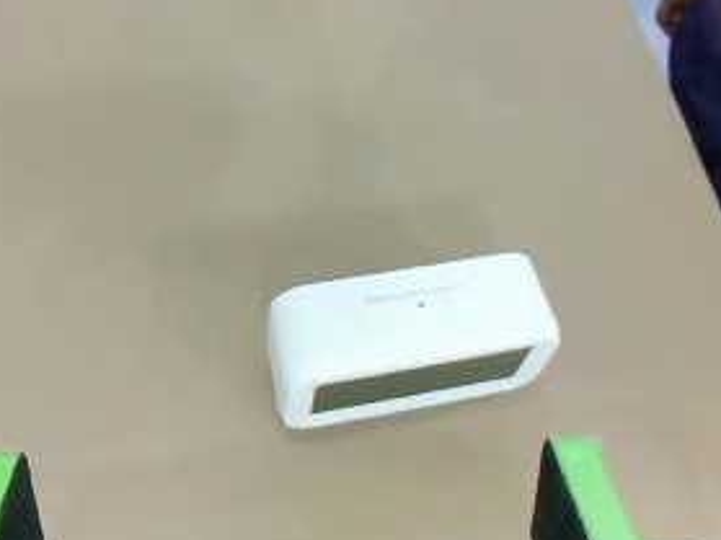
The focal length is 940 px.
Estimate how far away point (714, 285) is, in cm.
52.5
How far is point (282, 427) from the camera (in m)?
0.471
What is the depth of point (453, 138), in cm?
57.1
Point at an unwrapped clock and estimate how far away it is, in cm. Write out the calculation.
Position in the image: (414, 339)
Endpoints: (269, 363), (554, 316)
Apparent size = sqrt((554 - 269)^2 + (363 - 316)^2) = 289 px
True size: about 13.7 cm
Distance = focal length * true size / apparent size = 940 * 13.7 / 289 = 44.6 cm
